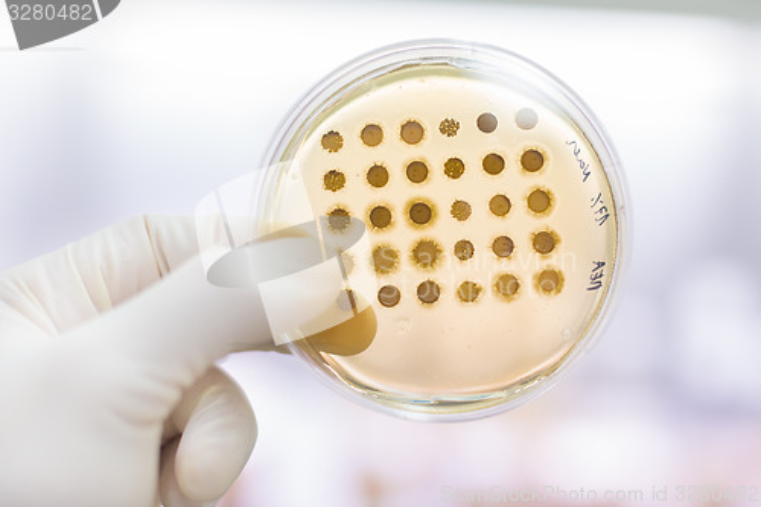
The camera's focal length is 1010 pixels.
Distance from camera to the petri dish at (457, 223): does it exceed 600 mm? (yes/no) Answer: No
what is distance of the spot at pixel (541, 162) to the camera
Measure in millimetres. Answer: 243
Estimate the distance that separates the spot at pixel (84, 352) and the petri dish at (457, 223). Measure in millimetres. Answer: 90
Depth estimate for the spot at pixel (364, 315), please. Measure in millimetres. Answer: 238
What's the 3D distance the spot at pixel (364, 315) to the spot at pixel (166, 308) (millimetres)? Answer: 47
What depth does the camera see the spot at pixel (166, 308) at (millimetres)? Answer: 219
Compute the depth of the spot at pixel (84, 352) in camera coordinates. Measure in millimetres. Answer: 216
